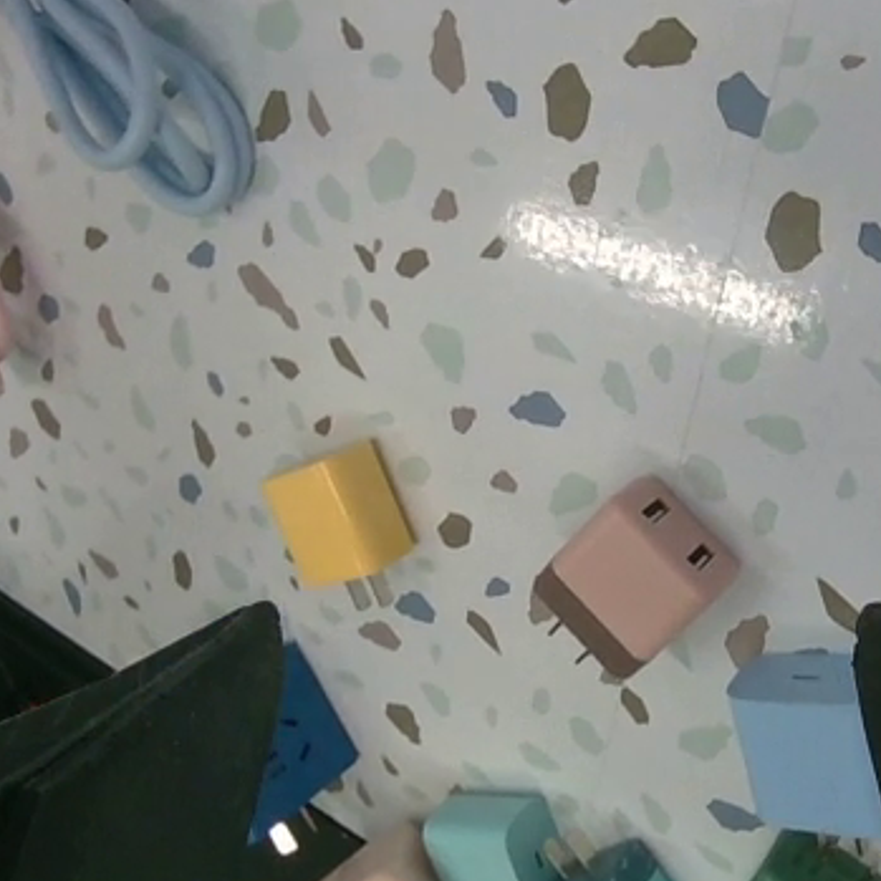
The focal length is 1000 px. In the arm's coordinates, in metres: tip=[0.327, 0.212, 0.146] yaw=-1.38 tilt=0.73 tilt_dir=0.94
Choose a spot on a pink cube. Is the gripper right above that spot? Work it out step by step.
Pink cube: pixel (632, 576)
Where the gripper would land: (841, 419)
Error right in the image ≈ -0.047 m
Error up in the image ≈ -0.047 m
Image right, in the arm's axes = (cos(yaw), sin(yaw)) = (cos(-1.38), sin(-1.38)) = (0.190, -0.982)
Image up, in the arm's axes = (-sin(yaw), cos(yaw)) = (0.982, 0.190)
Move = error right * image right + error up * image up = -0.047 * (0.190, -0.982) + (-0.047) * (0.982, 0.190) = (-0.055, 0.037) m
Target = tip + move = (0.327, 0.212) + (-0.055, 0.037) = (0.272, 0.249) m
Length of the move = sqrt((-0.055)^2 + 0.037^2) = 0.066 m
Lined up (within 0.02 m)? 0.066 >= 0.02, so no
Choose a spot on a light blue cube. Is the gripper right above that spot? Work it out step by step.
Light blue cube: pixel (809, 743)
Where the gripper would land: (841, 419)
Error right in the image ≈ 0.007 m (measured parallel to the ground, though from here the point appears left of the landing spot)
Error up in the image ≈ -0.083 m
Image right, in the arm's axes = (cos(yaw), sin(yaw)) = (cos(-1.38), sin(-1.38)) = (0.190, -0.982)
Image up, in the arm's axes = (-sin(yaw), cos(yaw)) = (0.982, 0.190)
Move = error right * image right + error up * image up = 0.007 * (0.190, -0.982) + (-0.083) * (0.982, 0.190) = (-0.080, -0.023) m
Target = tip + move = (0.327, 0.212) + (-0.080, -0.023) = (0.247, 0.189) m
Length of the move = sqrt((-0.080)^2 + (-0.023)^2) = 0.083 m
Lined up (within 0.02 m)? 0.083 >= 0.02, so no
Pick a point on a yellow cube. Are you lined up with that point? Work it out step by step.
Yellow cube: pixel (342, 513)
Where the gripper would land: (841, 419)
Error right in the image ≈ -0.155 m
Error up in the image ≈ -0.050 m
Image right, in the arm's axes = (cos(yaw), sin(yaw)) = (cos(-1.38), sin(-1.38)) = (0.190, -0.982)
Image up, in the arm's axes = (-sin(yaw), cos(yaw)) = (0.982, 0.190)
Move = error right * image right + error up * image up = -0.155 * (0.190, -0.982) + (-0.050) * (0.982, 0.190) = (-0.079, 0.143) m
Target = tip + move = (0.327, 0.212) + (-0.079, 0.143) = (0.248, 0.355) m
Length of the move = sqrt((-0.079)^2 + 0.143^2) = 0.163 m
Lined up (within 0.02 m)? 0.163 >= 0.02, so no
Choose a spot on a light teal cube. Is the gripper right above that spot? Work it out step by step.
Light teal cube: pixel (488, 857)
Where the gripper would land: (841, 419)
Error right in the image ≈ -0.105 m
Error up in the image ≈ -0.174 m
Image right, in the arm's axes = (cos(yaw), sin(yaw)) = (cos(-1.38), sin(-1.38)) = (0.190, -0.982)
Image up, in the arm's axes = (-sin(yaw), cos(yaw)) = (0.982, 0.190)
Move = error right * image right + error up * image up = -0.105 * (0.190, -0.982) + (-0.174) * (0.982, 0.190) = (-0.191, 0.070) m
Target = tip + move = (0.327, 0.212) + (-0.191, 0.070) = (0.136, 0.282) m
Length of the move = sqrt((-0.191)^2 + 0.070^2) = 0.203 m
Lined up (within 0.02 m)? 0.203 >= 0.02, so no
